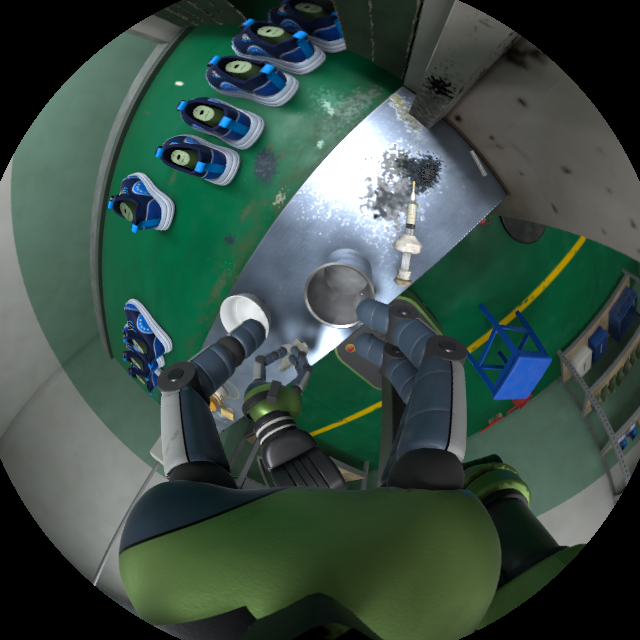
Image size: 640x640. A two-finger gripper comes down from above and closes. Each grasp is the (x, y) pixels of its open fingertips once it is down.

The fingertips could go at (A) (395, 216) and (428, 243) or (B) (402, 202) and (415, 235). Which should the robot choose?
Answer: A

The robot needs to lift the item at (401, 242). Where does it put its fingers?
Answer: [[385, 229], [429, 249]]

